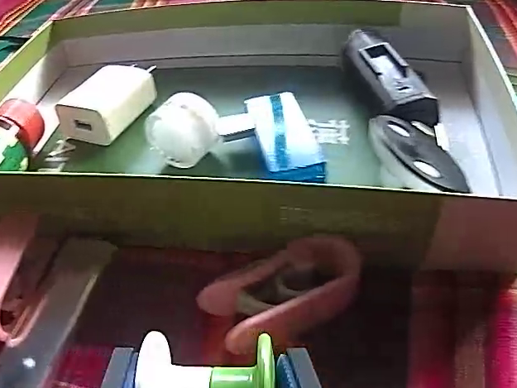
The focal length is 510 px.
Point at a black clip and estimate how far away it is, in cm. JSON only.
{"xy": [390, 74], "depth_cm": 20.7}
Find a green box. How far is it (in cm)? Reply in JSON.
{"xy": [233, 223], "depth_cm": 16.6}
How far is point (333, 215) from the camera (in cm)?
15.3
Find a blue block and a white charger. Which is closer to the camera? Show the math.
Blue block: at (291, 141), depth ≈ 19.0 cm
White charger: at (107, 103), depth ≈ 22.3 cm
Comparison: 19.0 < 22.3
Closer to the camera: blue block
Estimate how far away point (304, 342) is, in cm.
15.2
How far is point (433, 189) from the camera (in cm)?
16.0
